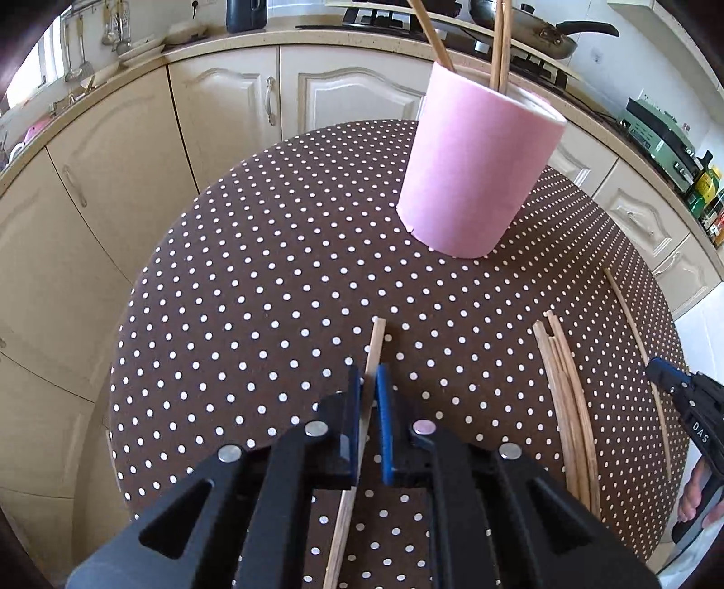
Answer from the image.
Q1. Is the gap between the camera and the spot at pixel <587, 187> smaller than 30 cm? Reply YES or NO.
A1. NO.

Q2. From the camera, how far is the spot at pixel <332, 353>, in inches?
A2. Estimated at 5.3 in.

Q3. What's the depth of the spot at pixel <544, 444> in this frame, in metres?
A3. Looks like 0.119 m.

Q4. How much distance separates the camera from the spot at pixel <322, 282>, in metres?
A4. 0.154 m.

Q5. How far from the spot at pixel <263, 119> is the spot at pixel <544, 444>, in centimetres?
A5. ~82.4 cm

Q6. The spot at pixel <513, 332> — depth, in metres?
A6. About 0.153 m from the camera.

